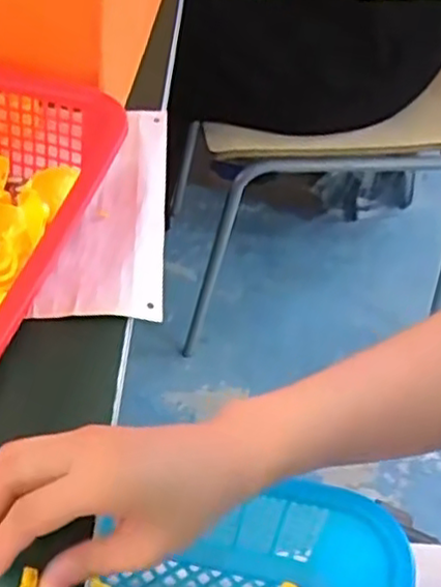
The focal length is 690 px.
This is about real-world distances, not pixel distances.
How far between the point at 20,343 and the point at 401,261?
1.28 metres

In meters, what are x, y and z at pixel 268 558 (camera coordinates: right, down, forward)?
(0.034, 0.186, 0.473)

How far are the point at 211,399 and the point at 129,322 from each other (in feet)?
2.96

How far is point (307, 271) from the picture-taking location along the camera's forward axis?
1.56m

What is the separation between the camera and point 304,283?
1.54 meters

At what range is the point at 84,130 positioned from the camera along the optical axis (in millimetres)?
483

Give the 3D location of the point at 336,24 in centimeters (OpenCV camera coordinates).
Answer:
(13.2, -31.6, 95.1)

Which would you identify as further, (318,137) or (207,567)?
(318,137)

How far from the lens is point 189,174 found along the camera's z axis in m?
1.61

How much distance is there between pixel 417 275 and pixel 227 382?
19.80 inches

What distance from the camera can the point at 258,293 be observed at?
1.48m

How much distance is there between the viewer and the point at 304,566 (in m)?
0.47

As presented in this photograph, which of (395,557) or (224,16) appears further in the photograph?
(224,16)

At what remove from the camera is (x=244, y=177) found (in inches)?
42.40

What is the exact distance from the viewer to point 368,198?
1537mm

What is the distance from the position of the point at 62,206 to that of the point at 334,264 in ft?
3.77

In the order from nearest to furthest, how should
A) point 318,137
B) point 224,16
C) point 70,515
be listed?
1. point 70,515
2. point 224,16
3. point 318,137

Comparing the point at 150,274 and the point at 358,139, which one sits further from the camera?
the point at 358,139

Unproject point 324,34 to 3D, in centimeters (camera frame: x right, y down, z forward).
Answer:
(11.8, -30.7, 95.6)

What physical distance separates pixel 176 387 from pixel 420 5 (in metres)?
0.70

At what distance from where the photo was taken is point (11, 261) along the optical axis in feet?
1.32

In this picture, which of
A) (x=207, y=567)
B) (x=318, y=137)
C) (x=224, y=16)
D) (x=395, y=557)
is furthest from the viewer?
(x=318, y=137)

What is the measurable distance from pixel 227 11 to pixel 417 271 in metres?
0.83
